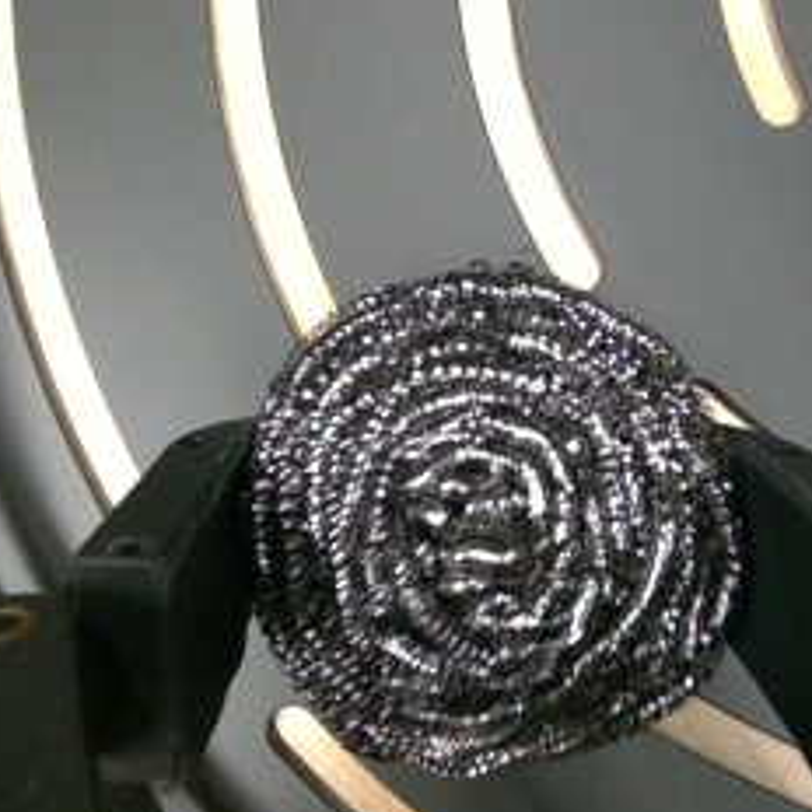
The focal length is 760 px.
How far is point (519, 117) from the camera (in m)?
0.121
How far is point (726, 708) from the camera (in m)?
0.119
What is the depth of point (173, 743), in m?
0.066
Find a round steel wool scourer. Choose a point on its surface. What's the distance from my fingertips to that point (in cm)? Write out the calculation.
Where the fingertips would meet: pixel (464, 460), depth ≈ 11.2 cm
Round steel wool scourer: pixel (502, 554), depth ≈ 7.6 cm
Forward = object depth − fingertip depth = 7.6 − 11.2 = -3.6 cm
Right of the fingertips ≈ 0.1 cm
Down from the fingertips ≈ 0.7 cm
Total distance = √(forward² + right² + down²) = √((-3.6)² + 0.1² + 0.7²) = 3.7 cm
